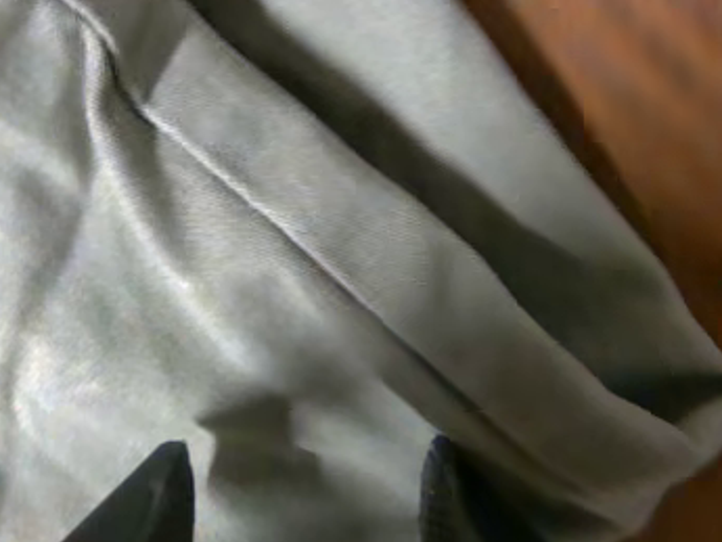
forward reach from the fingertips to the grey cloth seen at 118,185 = 26mm.
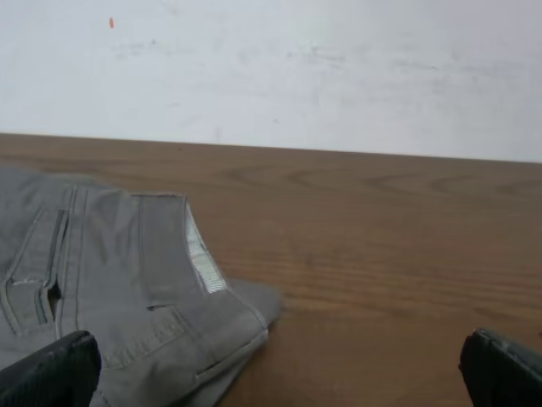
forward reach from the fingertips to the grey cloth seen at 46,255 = 163mm.
